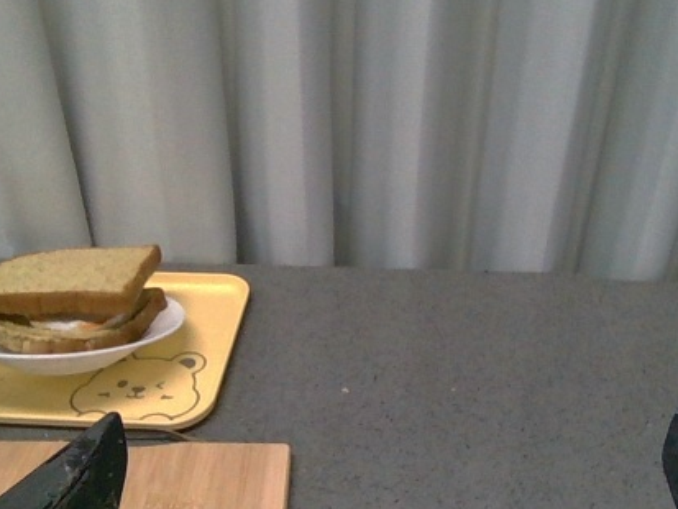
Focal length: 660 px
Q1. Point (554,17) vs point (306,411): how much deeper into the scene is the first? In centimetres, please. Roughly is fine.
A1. 10 centimetres

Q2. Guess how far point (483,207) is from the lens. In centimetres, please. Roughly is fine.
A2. 74 centimetres

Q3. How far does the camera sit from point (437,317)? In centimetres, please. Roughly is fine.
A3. 65 centimetres

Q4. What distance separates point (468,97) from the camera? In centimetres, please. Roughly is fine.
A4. 68 centimetres

